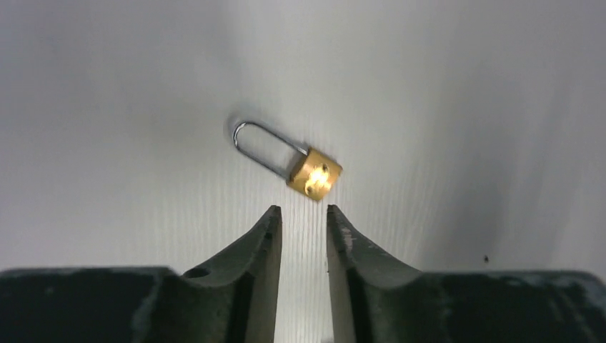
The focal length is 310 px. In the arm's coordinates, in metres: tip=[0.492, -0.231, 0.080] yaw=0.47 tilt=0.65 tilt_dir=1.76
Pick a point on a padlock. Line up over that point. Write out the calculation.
Padlock: pixel (312, 176)
Spot straight below the gripper: (285, 176)
Offset right in the picture ≈ 0.017 m
Offset up in the picture ≈ 0.000 m
Picture right, in the arm's axes = (cos(yaw), sin(yaw)) = (cos(0.47), sin(0.47)) = (0.892, 0.453)
Picture up, in the arm's axes = (-sin(yaw), cos(yaw)) = (-0.453, 0.892)
Move = offset right × picture right + offset up × picture up = 0.017 × (0.892, 0.453) + 0.000 × (-0.453, 0.892) = (0.015, 0.008) m
New position = tip + move = (0.492, -0.231) + (0.015, 0.008) = (0.507, -0.223) m
Length of the move = √(0.015² + 0.008²) = 0.017 m
Already lined up (within 0.02 m)? 0.017 < 0.02, so yes
